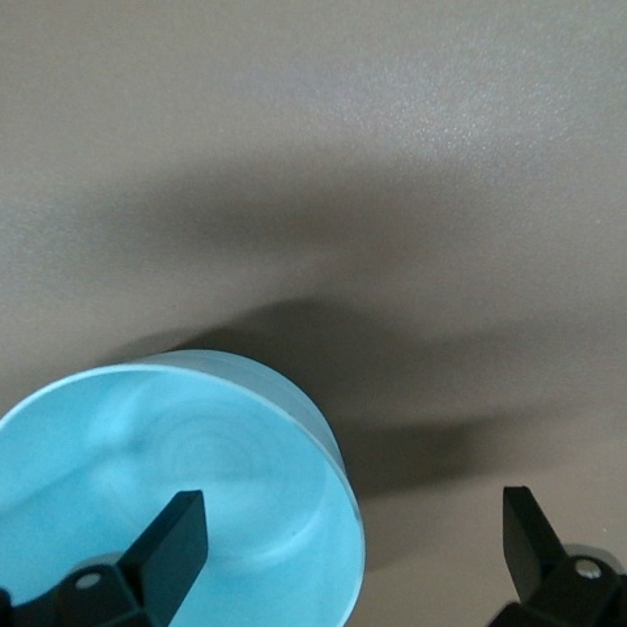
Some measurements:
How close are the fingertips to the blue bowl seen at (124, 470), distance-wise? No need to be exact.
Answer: 9 centimetres
